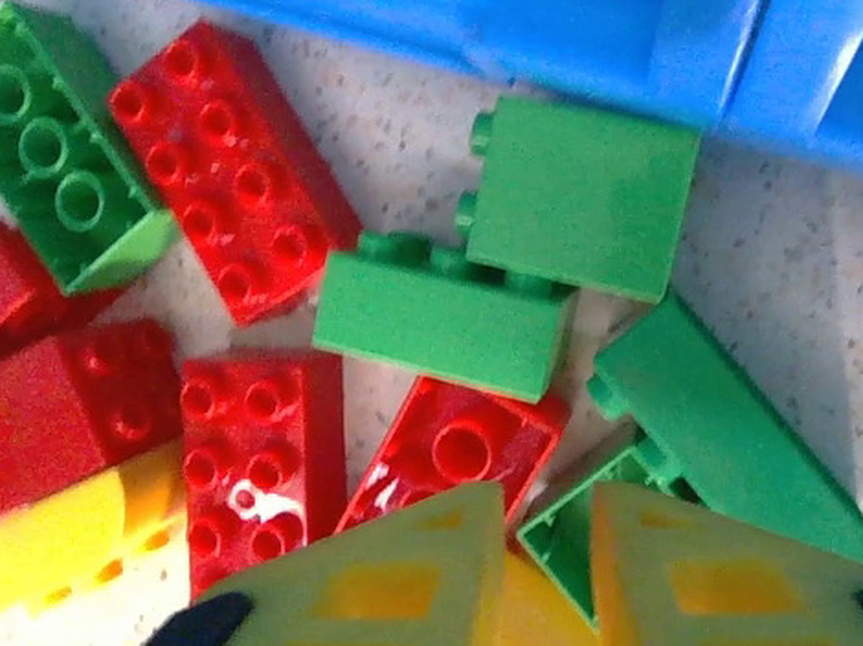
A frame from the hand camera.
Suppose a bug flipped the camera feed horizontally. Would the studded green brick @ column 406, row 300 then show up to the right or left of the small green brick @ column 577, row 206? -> Right.
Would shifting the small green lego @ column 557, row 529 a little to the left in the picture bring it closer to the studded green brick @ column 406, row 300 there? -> Yes.
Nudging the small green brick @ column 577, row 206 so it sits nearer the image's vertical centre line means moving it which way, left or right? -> Left.
